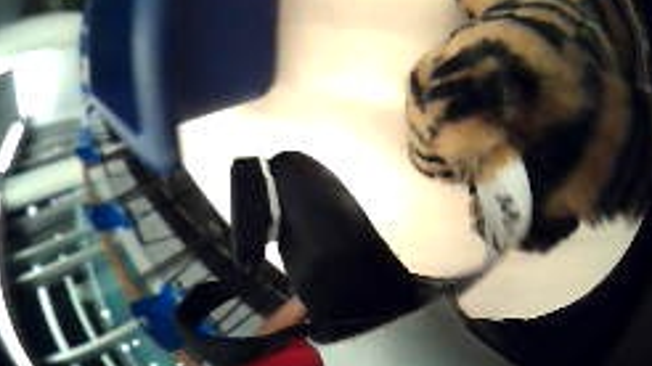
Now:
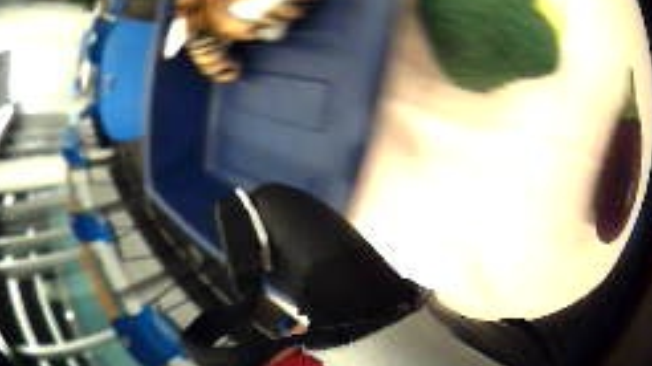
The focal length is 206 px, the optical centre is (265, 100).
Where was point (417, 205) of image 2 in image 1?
[388, 16]
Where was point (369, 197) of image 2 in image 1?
[310, 29]
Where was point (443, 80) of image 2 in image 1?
out of view
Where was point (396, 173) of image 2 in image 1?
out of view
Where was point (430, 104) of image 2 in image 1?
out of view
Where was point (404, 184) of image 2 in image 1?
out of view
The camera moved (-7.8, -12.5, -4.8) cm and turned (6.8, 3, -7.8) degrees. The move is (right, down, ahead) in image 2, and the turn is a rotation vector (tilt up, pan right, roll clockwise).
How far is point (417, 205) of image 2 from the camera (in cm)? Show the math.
Same point in image 1: (388, 16)
Lens distortion: too large to triangulate
Estimated depth ~ 15.4 cm
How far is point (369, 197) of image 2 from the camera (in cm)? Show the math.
Same point in image 1: (310, 29)
Lens distortion: too large to triangulate
Estimated depth ~ 18.2 cm
